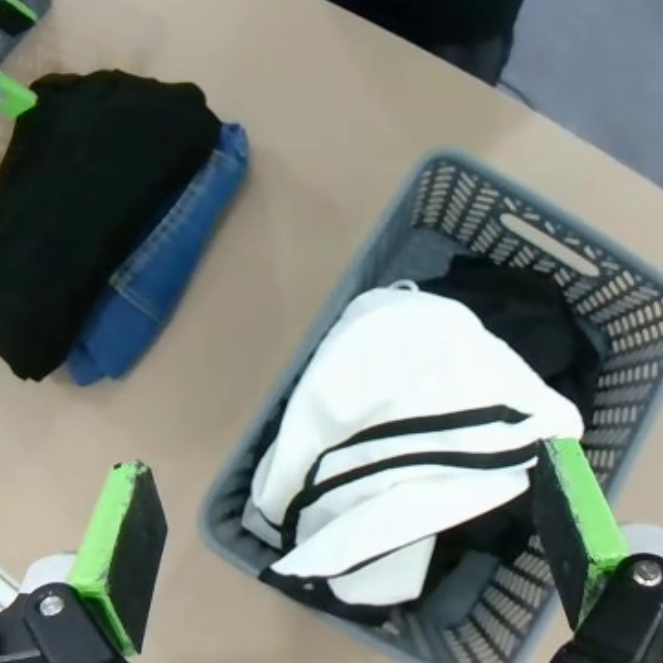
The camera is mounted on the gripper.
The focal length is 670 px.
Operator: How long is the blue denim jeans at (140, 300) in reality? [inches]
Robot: 9.3in
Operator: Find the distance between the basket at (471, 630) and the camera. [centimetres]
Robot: 45.9cm
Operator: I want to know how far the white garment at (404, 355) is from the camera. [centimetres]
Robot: 39.8cm
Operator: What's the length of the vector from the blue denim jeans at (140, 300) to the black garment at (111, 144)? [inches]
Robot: 4.6in
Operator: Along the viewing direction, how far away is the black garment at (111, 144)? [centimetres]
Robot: 44.3cm
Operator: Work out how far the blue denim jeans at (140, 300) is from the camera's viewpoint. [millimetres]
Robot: 477mm
